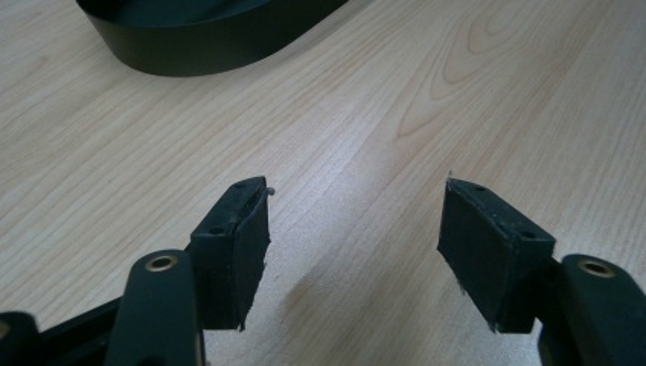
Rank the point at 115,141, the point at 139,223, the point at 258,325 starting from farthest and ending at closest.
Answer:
the point at 115,141
the point at 139,223
the point at 258,325

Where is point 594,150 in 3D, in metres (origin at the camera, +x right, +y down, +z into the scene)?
(0.120, -0.015, 0.145)

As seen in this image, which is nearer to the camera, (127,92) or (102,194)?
(102,194)

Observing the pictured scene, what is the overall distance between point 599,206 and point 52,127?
0.26m

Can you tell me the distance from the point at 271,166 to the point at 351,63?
81 millimetres

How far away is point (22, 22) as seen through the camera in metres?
0.24

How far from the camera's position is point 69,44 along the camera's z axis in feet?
0.73

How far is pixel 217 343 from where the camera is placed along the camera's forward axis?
112 millimetres

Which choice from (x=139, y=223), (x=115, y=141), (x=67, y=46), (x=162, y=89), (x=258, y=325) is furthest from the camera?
(x=67, y=46)

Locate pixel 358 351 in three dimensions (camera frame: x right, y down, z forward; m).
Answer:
(0.012, 0.055, 0.108)

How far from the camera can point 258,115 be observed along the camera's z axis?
171mm

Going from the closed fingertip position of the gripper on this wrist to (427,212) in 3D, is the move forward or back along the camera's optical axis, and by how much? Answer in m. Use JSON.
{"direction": "forward", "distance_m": 0.020}

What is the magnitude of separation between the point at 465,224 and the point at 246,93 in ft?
0.45

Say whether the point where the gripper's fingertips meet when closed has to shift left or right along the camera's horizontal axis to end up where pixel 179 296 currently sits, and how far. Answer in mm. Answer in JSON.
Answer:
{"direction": "left", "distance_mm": 35}

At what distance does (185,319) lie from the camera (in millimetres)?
53

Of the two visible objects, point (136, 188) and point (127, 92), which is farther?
point (127, 92)

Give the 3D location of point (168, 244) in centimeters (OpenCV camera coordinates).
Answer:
(-6.3, 2.5, 13.4)

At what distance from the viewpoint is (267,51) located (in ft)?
0.64

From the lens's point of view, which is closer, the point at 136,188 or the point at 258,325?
the point at 258,325

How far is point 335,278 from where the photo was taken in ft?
0.40

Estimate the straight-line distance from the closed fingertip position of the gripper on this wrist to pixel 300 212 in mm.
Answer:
31

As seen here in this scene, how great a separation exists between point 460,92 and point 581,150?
5.9 centimetres

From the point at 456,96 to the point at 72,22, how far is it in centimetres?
27.0

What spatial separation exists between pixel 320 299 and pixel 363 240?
2.8 centimetres

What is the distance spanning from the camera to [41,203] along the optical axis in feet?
0.49

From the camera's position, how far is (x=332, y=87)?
17.9 cm

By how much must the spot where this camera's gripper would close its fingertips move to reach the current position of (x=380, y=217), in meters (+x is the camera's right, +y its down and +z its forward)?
(0.013, 0.006, 0.021)
